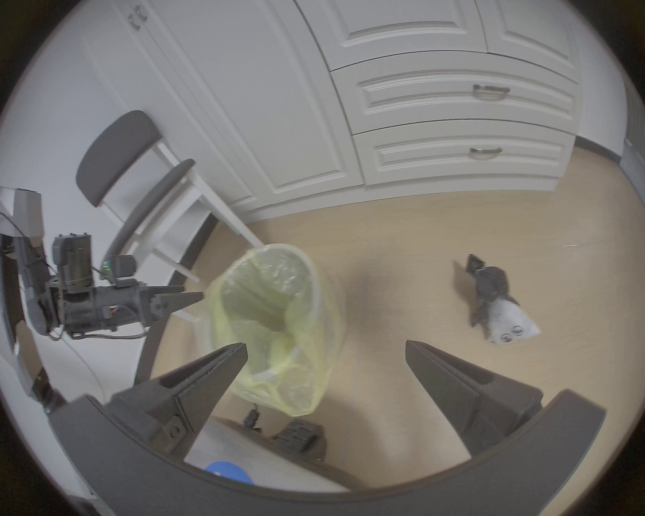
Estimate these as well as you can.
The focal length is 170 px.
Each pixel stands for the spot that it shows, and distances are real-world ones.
Can you estimate how far the spot at pixel column 311, row 366 is from the spot at pixel column 345, row 208? Reply in plain English. The estimated distance from the spot at pixel column 311, row 366 to the spot at pixel column 345, row 208 is 58.1 centimeters.
How far is the spot at pixel column 311, row 366 from me, looking through this camera? Reply in plain English. Measured from the camera, the spot at pixel column 311, row 366 is 19.9 centimeters away.
Find the depth of the spot at pixel column 402, row 268. Reply in plain English. The spot at pixel column 402, row 268 has a depth from the camera of 44.7 centimeters.
Which object lies further away from the lens, the spot at pixel column 217, row 374 or the spot at pixel column 345, row 208? Reply in plain English. Of the pair the spot at pixel column 217, row 374 and the spot at pixel column 345, row 208, the one farther out is the spot at pixel column 345, row 208.
